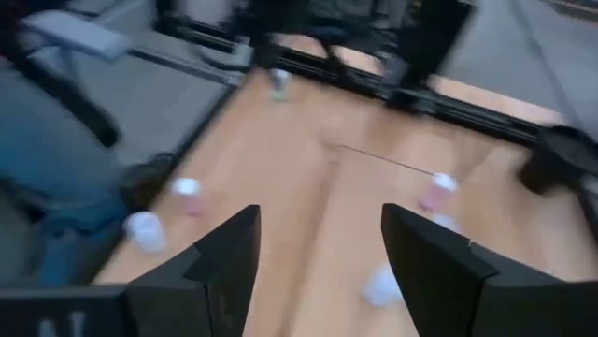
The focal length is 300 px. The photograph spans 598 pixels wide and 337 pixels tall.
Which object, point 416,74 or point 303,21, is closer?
point 303,21

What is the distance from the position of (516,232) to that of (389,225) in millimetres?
542

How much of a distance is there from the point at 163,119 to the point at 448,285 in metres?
1.74

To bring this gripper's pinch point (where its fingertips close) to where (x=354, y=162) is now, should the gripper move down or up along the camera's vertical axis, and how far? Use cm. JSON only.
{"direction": "up", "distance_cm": 2.7}

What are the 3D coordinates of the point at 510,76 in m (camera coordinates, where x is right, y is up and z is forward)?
(1.814, 0.777, 2.564)

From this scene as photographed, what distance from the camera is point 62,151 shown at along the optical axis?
692mm

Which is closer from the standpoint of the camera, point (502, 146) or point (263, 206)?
point (263, 206)

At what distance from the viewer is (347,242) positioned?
410 mm

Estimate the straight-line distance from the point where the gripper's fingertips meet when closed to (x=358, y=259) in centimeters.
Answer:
31.3

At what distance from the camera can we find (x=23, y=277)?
0.64 meters

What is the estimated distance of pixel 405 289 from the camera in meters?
0.10

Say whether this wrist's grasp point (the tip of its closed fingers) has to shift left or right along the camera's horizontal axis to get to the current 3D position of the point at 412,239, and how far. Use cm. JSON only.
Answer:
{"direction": "right", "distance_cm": 2.3}

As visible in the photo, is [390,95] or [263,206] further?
[390,95]

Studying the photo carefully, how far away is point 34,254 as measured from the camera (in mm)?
680

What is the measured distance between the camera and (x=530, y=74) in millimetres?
2623

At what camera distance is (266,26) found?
34.4 cm

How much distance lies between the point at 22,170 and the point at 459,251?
2.810 feet

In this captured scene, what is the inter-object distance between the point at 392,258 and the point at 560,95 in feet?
10.56

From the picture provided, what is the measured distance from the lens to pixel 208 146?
543 millimetres

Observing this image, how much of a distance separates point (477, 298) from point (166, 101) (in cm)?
186.5

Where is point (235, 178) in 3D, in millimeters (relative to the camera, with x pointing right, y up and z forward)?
(-102, -18, 507)

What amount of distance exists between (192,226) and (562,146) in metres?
0.66

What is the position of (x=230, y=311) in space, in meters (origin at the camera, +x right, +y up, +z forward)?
(-0.016, -0.034, 0.071)

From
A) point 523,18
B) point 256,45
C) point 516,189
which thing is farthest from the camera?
point 523,18

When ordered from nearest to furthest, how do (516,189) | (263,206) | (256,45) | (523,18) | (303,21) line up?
1. (303,21)
2. (256,45)
3. (263,206)
4. (516,189)
5. (523,18)

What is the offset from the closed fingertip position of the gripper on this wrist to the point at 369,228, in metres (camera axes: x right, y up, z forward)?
(0.091, -0.067, 0.320)

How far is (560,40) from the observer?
3197mm
